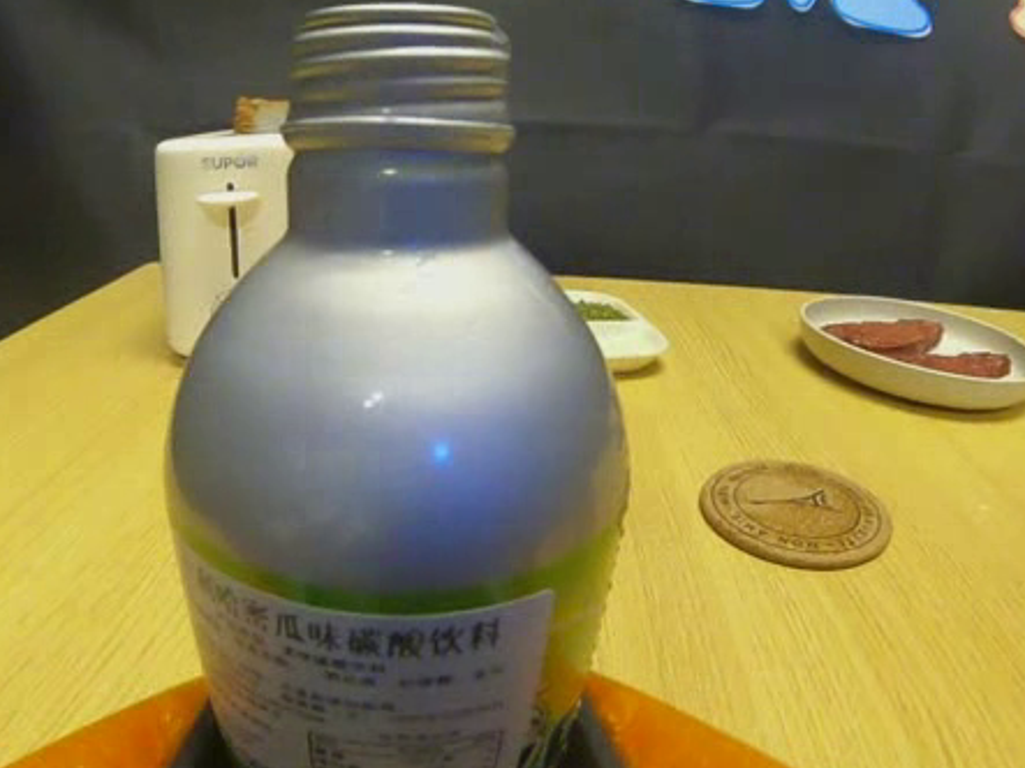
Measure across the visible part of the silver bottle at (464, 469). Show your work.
Physical size ≈ 5.8 cm
Endpoints: (167, 469), (628, 469)
Apparent size = 628 - 167 = 461 px
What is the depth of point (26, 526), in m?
0.278
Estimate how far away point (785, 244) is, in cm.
77.0
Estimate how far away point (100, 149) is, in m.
0.755
